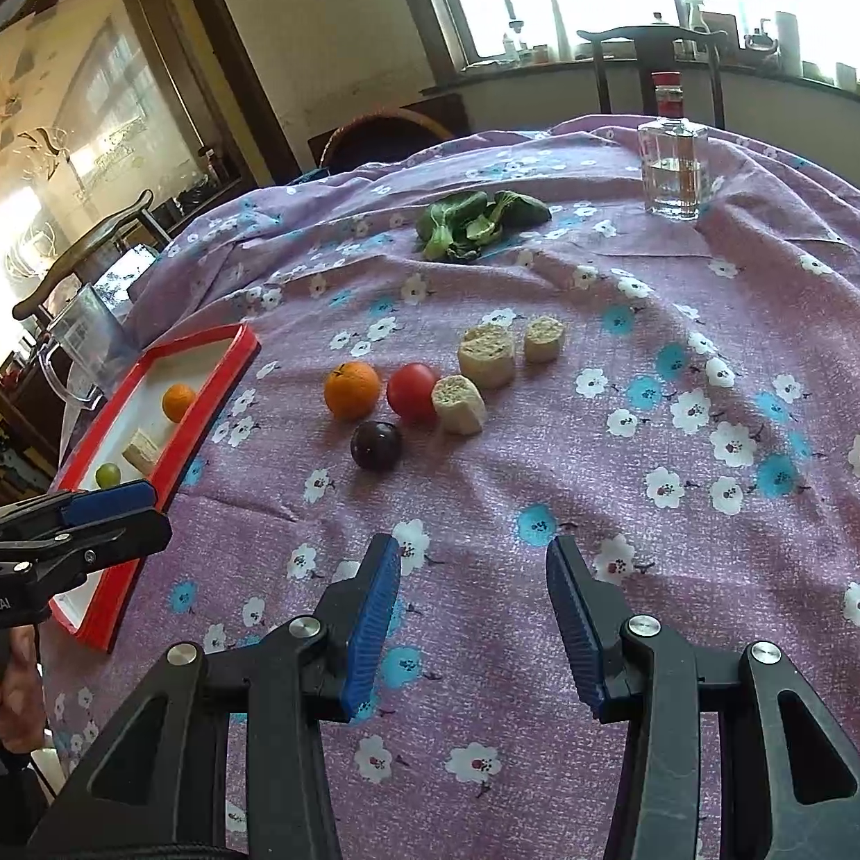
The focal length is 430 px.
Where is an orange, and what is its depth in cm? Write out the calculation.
Pixel: (352, 388)
Opposite edges: (352, 361), (352, 420)
Span in the image = 420 − 361 = 59 px
Physical span ≈ 3.6 cm
Distance = focal length × physical span ÷ span in the image = 430 × 3.6 ÷ 59 = 26.2 cm
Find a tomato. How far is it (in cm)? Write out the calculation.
Pixel: (410, 385)
Opposite edges: (410, 422), (414, 363)
Span in the image = √((414 − 410)² + (422 − 363)²) = 59 px
Physical span ≈ 3.3 cm
Distance = focal length × physical span ÷ span in the image = 430 × 3.3 ÷ 59 = 24.1 cm
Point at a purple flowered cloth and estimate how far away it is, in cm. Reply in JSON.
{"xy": [769, 425], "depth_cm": 17.5}
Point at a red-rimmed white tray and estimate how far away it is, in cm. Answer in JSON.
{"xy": [187, 357], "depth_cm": 38.5}
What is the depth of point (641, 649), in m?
0.071
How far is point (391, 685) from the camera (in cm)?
15.4
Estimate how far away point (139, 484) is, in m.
0.183
